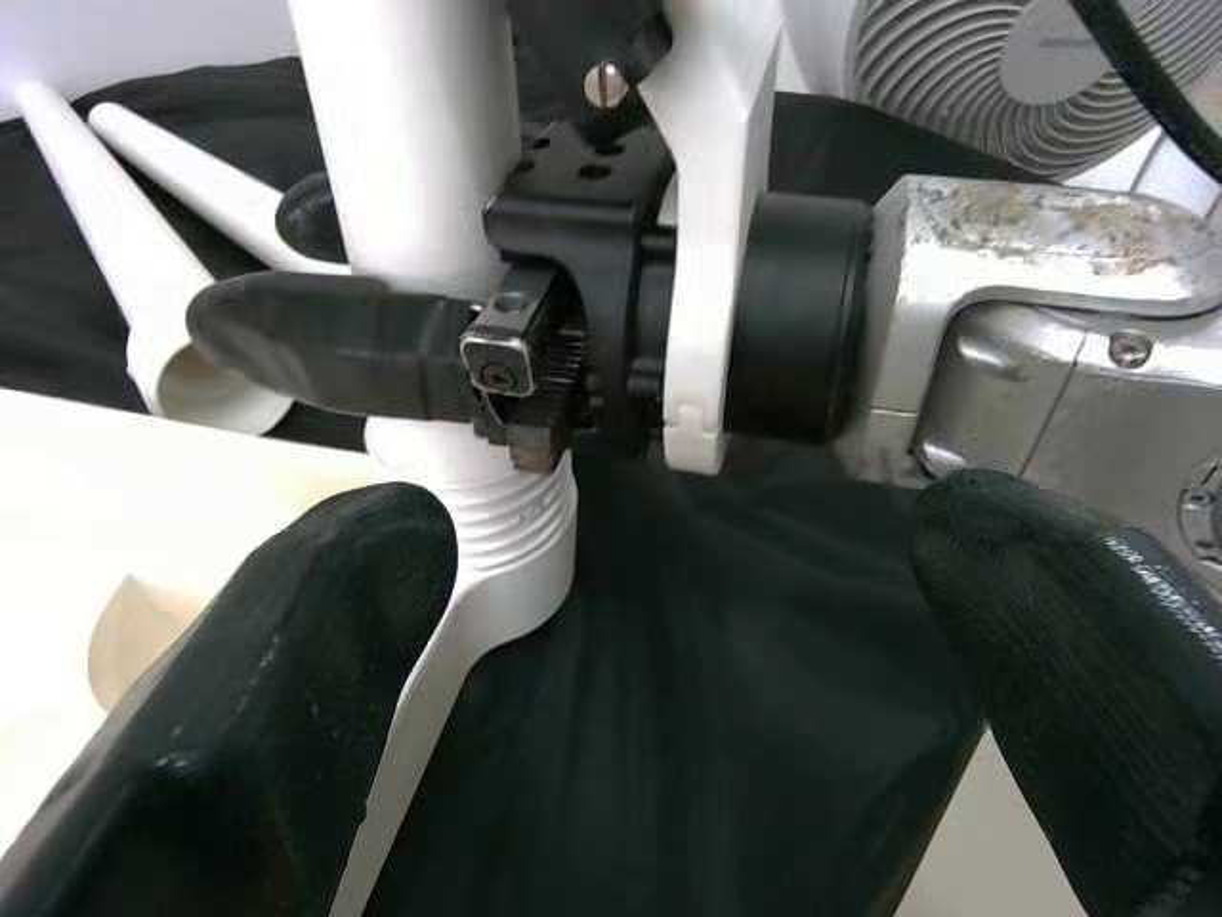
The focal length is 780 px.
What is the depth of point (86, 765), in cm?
5.6
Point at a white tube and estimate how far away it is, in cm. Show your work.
Location: (235, 201)
Opposite edges: (202, 215), (236, 169)
Size in pixels = √((236 - 202)² + (215 - 169)²) = 57 px
Physical size ≈ 3.1 cm
Depth = focal length · physical size / size in pixels = 780 · 3.1 / 57 = 42.4 cm
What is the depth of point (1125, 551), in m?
0.07
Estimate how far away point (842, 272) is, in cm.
12.8
